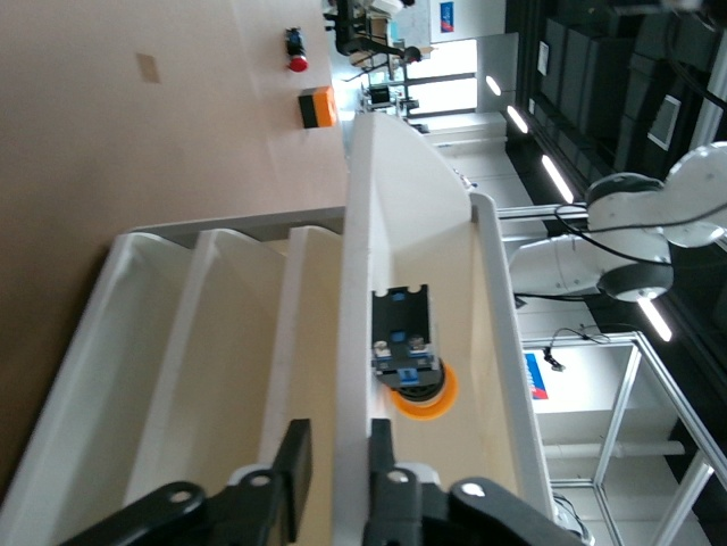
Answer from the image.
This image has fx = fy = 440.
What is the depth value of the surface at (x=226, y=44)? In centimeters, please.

57.3 centimeters.

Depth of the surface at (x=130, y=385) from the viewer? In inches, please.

11.7 inches.

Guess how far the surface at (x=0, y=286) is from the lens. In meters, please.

0.247 meters.

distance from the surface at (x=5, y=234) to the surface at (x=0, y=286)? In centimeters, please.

3.0 centimeters.

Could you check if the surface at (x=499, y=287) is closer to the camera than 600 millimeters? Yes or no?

Yes.

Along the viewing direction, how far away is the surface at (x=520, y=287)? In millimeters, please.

885 millimeters.

